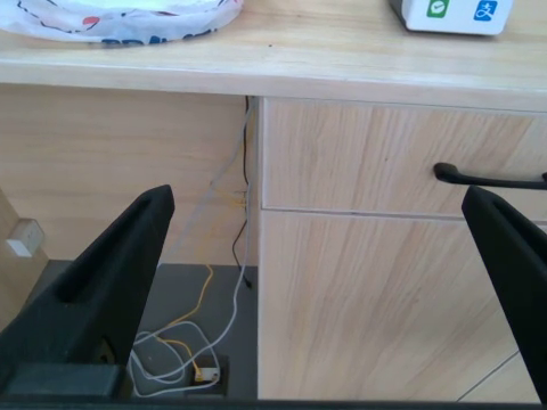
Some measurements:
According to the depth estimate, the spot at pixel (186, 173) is 0.968m from the camera.
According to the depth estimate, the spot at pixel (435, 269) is 0.465m from the camera.
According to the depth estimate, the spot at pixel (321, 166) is 0.354m from the camera.
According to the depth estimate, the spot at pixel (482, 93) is 0.292m from the camera.
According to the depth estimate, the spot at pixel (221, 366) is 1.042m from the camera.
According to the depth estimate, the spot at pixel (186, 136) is 0.887m from the camera.
